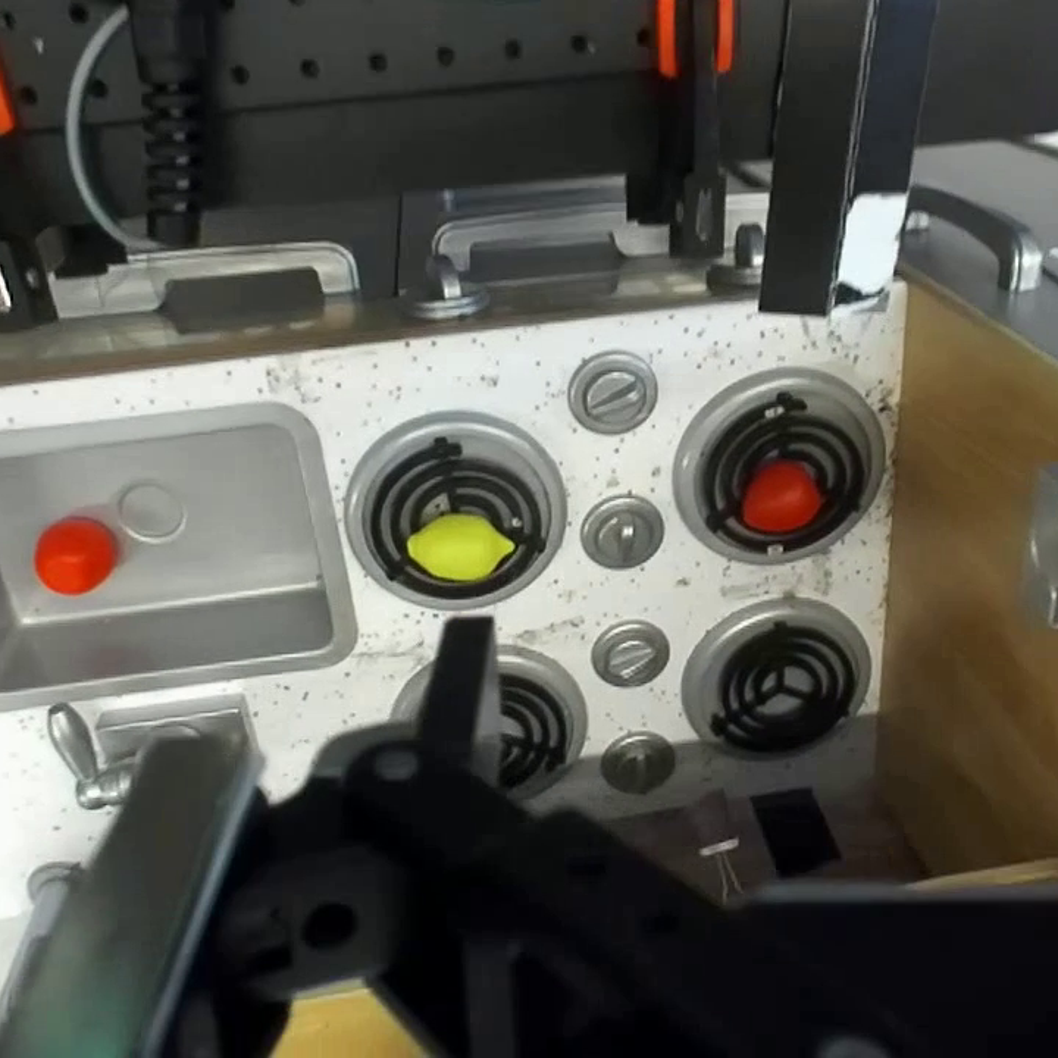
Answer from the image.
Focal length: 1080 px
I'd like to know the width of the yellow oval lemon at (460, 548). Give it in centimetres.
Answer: 4.8
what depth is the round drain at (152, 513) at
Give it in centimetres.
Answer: 70.7
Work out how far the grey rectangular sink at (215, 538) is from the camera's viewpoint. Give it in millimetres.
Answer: 720
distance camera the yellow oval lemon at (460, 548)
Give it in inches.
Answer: 24.8
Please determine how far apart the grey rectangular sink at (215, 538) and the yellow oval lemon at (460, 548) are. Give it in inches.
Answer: 7.8
